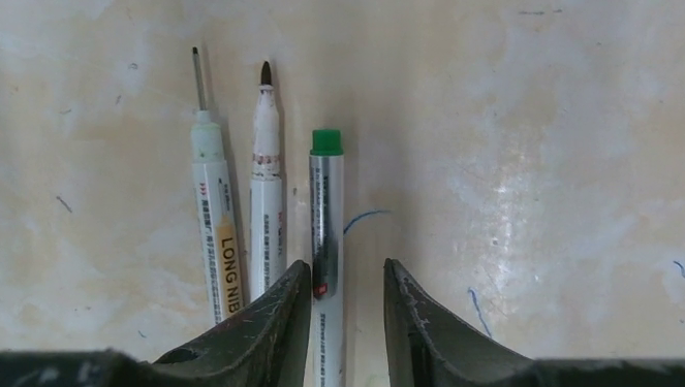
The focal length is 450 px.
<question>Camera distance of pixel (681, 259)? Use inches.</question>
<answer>I'd say 5.5 in.</answer>
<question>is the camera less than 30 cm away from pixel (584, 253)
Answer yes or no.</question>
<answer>Yes</answer>
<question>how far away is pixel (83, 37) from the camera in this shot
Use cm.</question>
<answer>It's roughly 14.9 cm from the lens.</answer>
